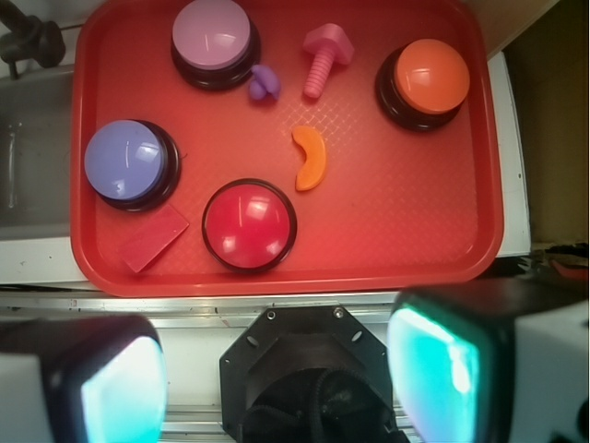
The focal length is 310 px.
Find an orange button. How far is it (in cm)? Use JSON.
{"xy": [426, 80], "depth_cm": 26.4}
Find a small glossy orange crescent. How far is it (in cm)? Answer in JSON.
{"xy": [312, 157], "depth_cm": 28.0}
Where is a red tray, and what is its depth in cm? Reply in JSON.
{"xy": [386, 231], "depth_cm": 29.2}
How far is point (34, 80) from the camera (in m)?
0.299
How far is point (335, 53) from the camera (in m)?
0.272
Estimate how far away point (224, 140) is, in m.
0.292
